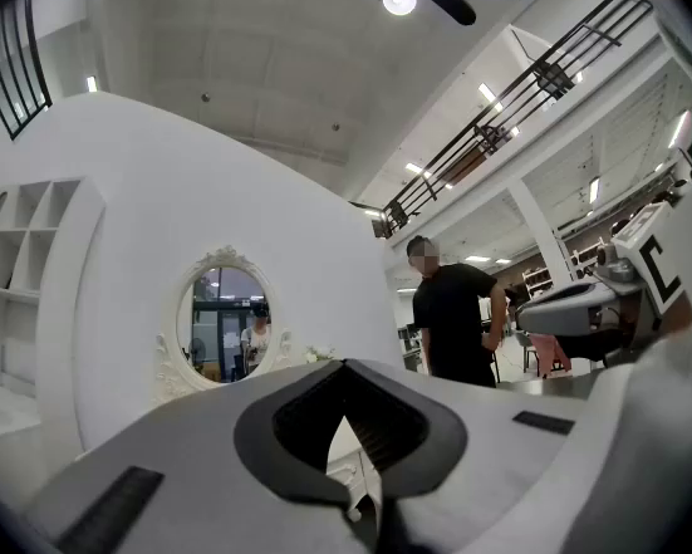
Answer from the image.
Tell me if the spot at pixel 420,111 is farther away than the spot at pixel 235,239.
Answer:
Yes
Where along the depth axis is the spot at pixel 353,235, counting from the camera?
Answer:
About 1.39 m.
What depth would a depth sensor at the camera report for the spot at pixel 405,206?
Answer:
3.84 m or so.
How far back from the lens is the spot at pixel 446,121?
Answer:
It's roughly 3.38 m from the lens.
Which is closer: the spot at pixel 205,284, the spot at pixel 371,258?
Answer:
Closer: the spot at pixel 205,284
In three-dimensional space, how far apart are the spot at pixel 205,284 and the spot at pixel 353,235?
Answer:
It comes to 1.02 m.
